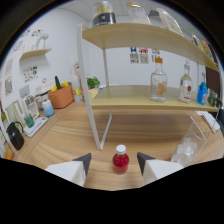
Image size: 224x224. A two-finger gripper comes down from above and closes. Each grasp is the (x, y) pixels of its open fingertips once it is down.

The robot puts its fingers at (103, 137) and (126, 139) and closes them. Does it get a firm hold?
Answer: No

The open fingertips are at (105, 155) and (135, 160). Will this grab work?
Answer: Yes

